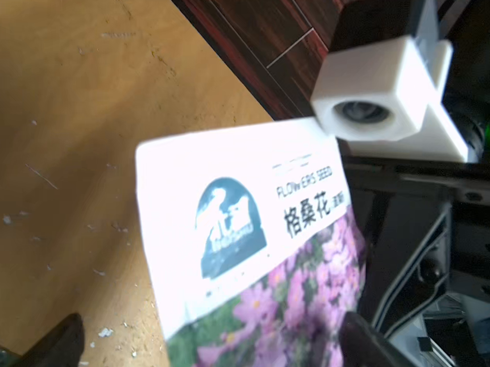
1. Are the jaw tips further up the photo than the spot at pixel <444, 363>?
yes
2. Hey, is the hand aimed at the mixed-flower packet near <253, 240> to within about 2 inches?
yes
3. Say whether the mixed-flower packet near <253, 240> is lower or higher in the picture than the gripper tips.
higher
